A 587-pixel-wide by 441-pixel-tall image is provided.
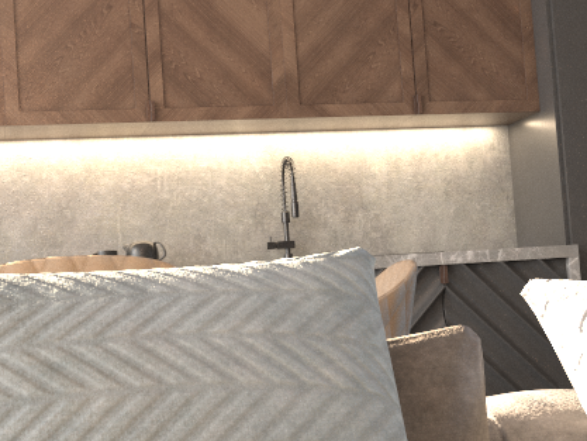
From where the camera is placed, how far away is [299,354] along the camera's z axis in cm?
110

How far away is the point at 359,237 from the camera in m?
5.51

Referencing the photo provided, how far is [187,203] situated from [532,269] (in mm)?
1484

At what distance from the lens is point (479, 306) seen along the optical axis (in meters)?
5.02

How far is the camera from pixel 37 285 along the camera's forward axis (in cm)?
114

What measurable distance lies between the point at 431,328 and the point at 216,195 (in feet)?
3.68

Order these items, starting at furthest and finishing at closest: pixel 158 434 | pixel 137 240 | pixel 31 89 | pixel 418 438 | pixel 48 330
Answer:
1. pixel 137 240
2. pixel 31 89
3. pixel 418 438
4. pixel 48 330
5. pixel 158 434

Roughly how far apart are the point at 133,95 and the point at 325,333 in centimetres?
395

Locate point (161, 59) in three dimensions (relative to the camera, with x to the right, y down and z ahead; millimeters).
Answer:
(-533, -645, 5025)

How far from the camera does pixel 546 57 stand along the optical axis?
5315 mm

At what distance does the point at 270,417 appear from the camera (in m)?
1.04

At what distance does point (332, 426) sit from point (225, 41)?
164 inches

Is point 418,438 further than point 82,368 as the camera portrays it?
Yes

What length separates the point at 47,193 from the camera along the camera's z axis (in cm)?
521

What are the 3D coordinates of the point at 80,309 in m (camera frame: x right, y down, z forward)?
(-0.19, 0.08, 1.11)

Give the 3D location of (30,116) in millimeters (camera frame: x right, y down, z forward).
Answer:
(-1028, -406, 4876)

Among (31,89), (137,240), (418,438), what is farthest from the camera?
(137,240)

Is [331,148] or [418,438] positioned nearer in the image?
[418,438]

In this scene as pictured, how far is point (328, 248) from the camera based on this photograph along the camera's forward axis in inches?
216

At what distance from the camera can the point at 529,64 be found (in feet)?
17.8

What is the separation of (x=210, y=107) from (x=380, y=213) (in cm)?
98

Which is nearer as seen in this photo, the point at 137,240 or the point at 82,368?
the point at 82,368

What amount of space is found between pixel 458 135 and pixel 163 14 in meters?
1.49
